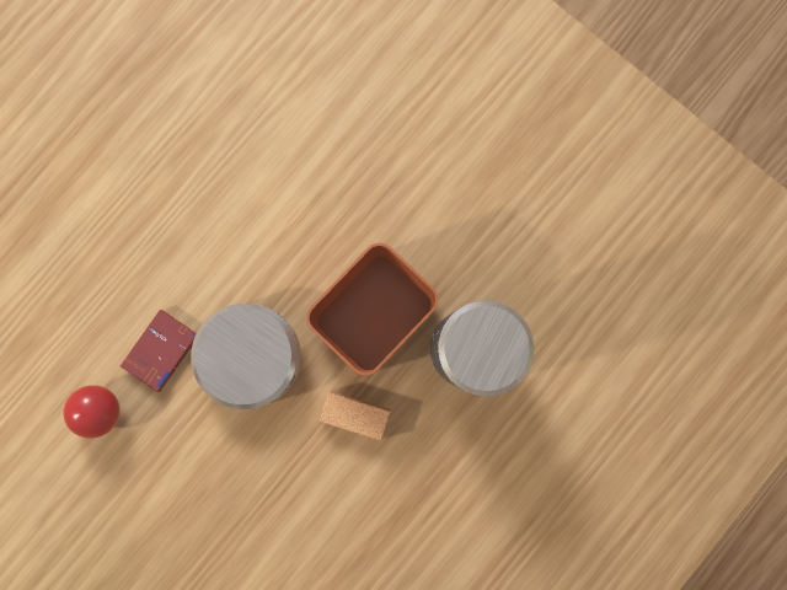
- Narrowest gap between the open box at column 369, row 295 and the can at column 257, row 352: 17 mm
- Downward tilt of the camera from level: 86°
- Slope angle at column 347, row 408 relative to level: 0°
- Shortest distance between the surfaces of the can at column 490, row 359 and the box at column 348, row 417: 50 mm
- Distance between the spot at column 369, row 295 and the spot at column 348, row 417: 103 mm
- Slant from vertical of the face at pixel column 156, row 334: 90°
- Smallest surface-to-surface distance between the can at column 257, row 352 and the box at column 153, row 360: 4 mm
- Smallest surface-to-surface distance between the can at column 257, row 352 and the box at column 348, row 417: 30 mm
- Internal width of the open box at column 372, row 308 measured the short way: 65 mm
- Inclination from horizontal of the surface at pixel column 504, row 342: 0°
